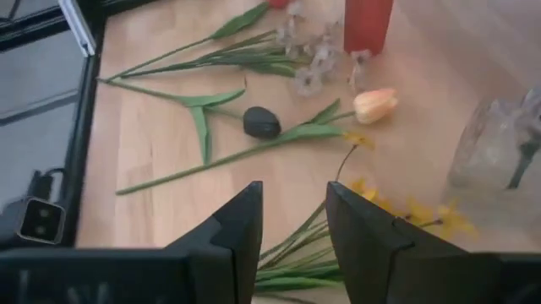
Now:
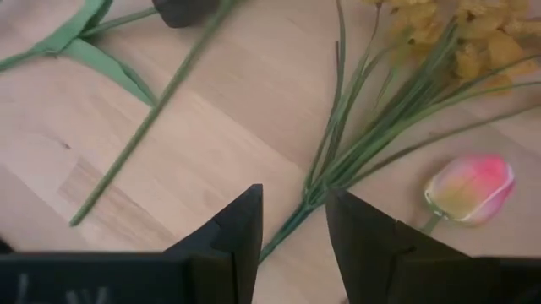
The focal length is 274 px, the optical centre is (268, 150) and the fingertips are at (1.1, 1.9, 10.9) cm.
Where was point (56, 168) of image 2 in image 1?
[137, 159]
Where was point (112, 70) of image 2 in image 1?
[201, 131]
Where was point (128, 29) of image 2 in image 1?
[226, 118]
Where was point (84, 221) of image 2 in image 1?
[123, 196]
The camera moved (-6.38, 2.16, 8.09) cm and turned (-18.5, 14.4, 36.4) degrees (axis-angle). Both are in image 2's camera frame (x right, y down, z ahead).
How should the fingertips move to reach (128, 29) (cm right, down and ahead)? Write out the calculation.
Same point in image 1: (226, 118)
Lens distortion: small
Corrected for the turn = (226, 118) rotated by (18.5, -14.4, -36.4) degrees = (106, 83)
Disparity in y = 83 − 29 = 54 px
Pixels from centre = 83 − 150 = -67 px
Depth = (focal length × move down − pixels from centre × move ahead) ÷ disparity = (274 × 2.16 − (-67) × 8.09) ÷ 54 = (591.84 − (-542.03)) ÷ 54 = 1133.87 ÷ 54 = 21.0 cm
Right of the camera = (x − centre x) × depth ÷ focal length = (128 − 268) × 21.0 ÷ 274 = -10.7 cm
Down from the camera = (y − centre y) × depth ÷ focal length = (29 − 150) × 21.0 ÷ 274 = -9.3 cm
Offset = (right, down, depth) − fingertips = (-10.7, -9.3, 21.0) − (1.1, 1.9, 10.9) = (-11.8, -11.2, 10.1) cm
Between the fingers? no
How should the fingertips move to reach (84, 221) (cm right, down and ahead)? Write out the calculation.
Same point in image 1: (123, 196)
Lens distortion: small, but the shift is too small to rely on once the turn is undone
Depth ≈ 20.6 cm
Right of the camera ≈ -14.0 cm
Down from the camera ≈ 5.4 cm
Offset = (right, down, depth) − fingertips = (-14.0, 5.4, 20.6) − (1.1, 1.9, 10.9) = (-15.1, 3.5, 9.7) cm
Between the fingers? no
